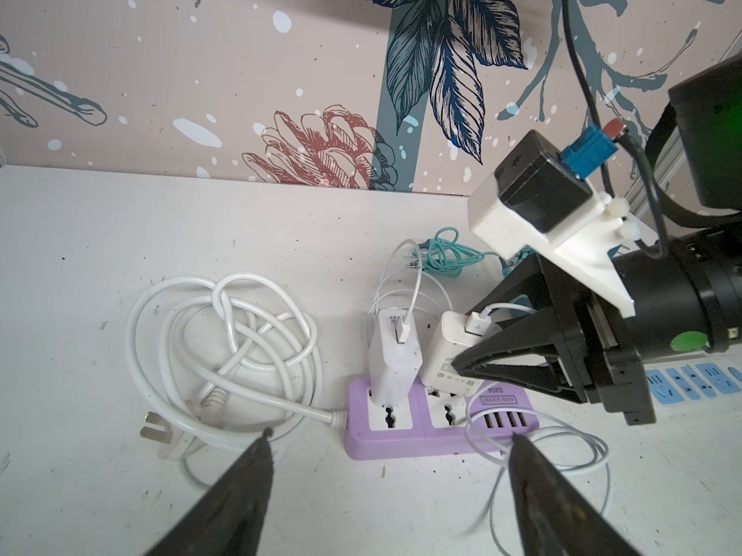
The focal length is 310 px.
**To center the gripper on the purple power strip, go left or right?**
Right

**Please report the left/right offset of the white plug located at (394, 357) from the gripper.**
Right by 0.2 inches

**Given the gripper's current pointing direction, how far ahead of the fingertips is the purple power strip?**
Around 3.7 inches

